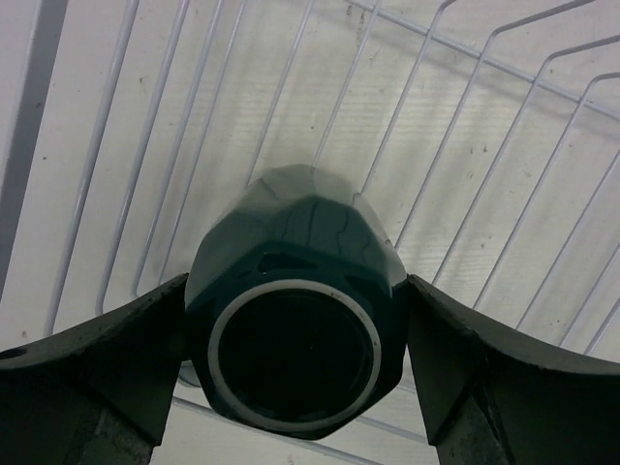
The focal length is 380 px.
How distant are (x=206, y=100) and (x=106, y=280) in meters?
0.13

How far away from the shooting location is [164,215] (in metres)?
0.23

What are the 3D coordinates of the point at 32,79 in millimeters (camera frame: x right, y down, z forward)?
(-161, -88, 212)

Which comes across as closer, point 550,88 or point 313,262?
point 313,262

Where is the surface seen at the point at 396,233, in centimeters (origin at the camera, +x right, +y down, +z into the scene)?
(5.0, -0.1, 23.3)

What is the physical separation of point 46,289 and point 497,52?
30.9 cm

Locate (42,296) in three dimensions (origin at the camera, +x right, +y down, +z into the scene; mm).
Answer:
(-178, 40, 242)

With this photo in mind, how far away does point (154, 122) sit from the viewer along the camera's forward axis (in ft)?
0.71

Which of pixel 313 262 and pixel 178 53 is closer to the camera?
pixel 313 262

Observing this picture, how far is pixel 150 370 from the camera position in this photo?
0.332 ft

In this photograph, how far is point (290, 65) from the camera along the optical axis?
0.692ft

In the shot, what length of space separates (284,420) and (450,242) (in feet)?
0.56

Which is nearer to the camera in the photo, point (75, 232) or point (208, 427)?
point (75, 232)

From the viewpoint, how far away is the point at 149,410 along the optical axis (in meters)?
0.10

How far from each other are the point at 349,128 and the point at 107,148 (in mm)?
143

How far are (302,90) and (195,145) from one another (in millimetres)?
70

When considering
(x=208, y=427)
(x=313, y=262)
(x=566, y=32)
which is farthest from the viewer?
(x=208, y=427)

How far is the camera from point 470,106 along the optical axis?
216 millimetres

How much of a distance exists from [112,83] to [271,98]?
9.0 centimetres

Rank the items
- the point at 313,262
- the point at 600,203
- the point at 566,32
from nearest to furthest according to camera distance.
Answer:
1. the point at 313,262
2. the point at 566,32
3. the point at 600,203

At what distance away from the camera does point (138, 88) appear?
21.3cm

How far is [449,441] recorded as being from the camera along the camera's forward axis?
0.09 metres

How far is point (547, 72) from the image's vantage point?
21.1cm
